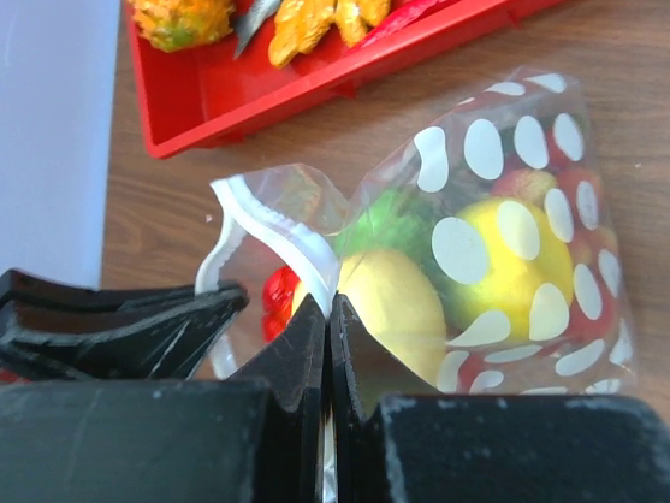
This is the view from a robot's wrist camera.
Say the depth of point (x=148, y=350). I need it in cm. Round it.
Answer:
Maybe 25 cm.
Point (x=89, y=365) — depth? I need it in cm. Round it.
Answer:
It's 23 cm away.
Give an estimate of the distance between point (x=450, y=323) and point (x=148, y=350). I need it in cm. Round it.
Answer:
They're about 16 cm apart.
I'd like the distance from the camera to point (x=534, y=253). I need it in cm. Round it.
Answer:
It's 23 cm away.
